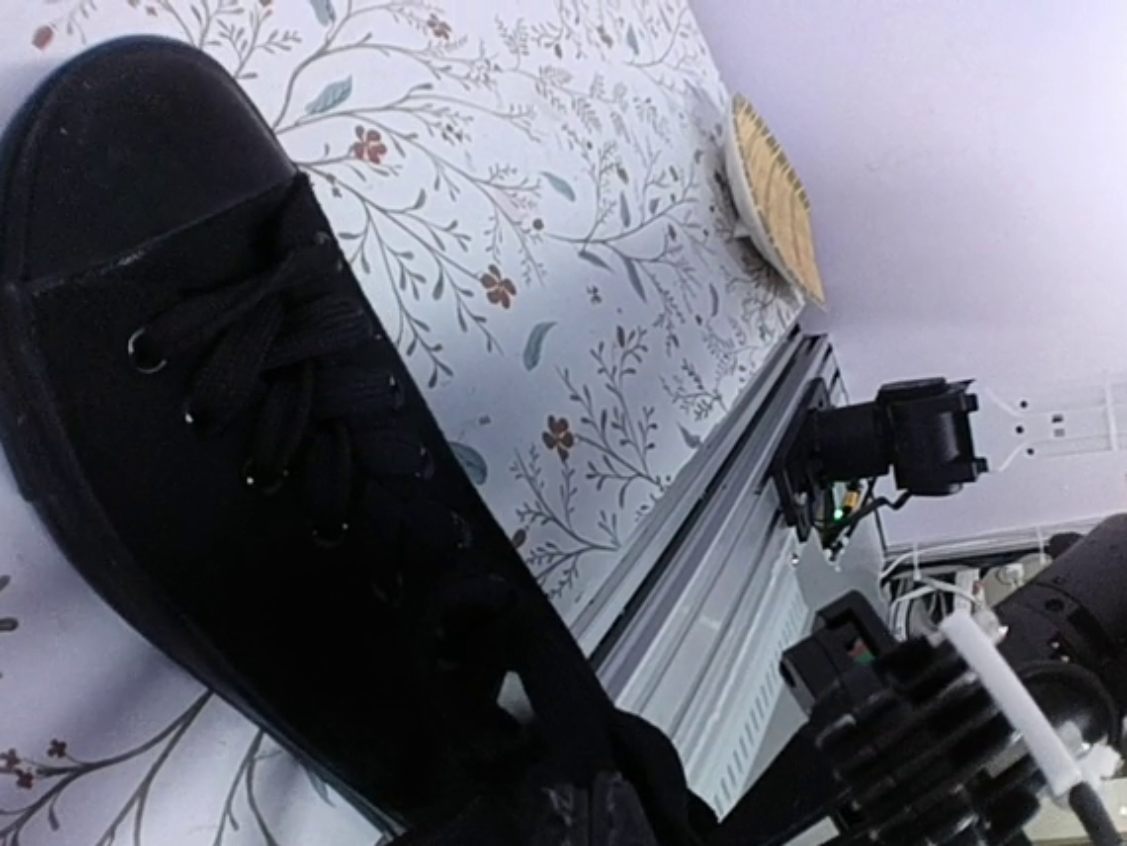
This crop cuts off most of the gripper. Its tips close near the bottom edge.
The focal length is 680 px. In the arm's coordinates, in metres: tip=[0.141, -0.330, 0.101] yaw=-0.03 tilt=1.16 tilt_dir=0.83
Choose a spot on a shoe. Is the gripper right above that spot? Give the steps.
Shoe: at (226, 445)
Spot straight below the gripper: (339, 762)
Gap right in the picture ≈ -0.037 m
Gap up in the picture ≈ 0.059 m
Picture right, in the arm's axes = (cos(yaw), sin(yaw)) = (cos(-0.03), sin(-0.03)) = (1.000, -0.030)
Picture up, in the arm's axes = (-sin(yaw), cos(yaw)) = (0.030, 1.000)
Move = gap right * picture right + gap up * picture up = -0.037 * (1.000, -0.030) + 0.059 * (0.030, 1.000) = (-0.035, 0.060) m
New position = tip + move = (0.141, -0.330) + (-0.035, 0.060) = (0.106, -0.270) m
Distance to move = sqrt((-0.035)^2 + 0.060^2) = 0.069 m
Lined up (within 0.02 m)? 0.069 >= 0.02, so no
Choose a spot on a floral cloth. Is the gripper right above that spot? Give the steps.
Floral cloth: at (511, 157)
Spot straight below the gripper: (339, 762)
Gap right in the picture ≈ 0.072 m
Gap up in the picture ≈ 0.232 m
Picture right, in the arm's axes = (cos(yaw), sin(yaw)) = (cos(-0.03), sin(-0.03)) = (1.000, -0.030)
Picture up, in the arm's axes = (-sin(yaw), cos(yaw)) = (0.030, 1.000)
Move = gap right * picture right + gap up * picture up = 0.072 * (1.000, -0.030) + 0.232 * (0.030, 1.000) = (0.079, 0.230) m
New position = tip + move = (0.141, -0.330) + (0.079, 0.230) = (0.220, -0.100) m
Distance to move = sqrt(0.079^2 + 0.230^2) = 0.243 m
Lined up (within 0.02 m)? 0.243 >= 0.02, so no
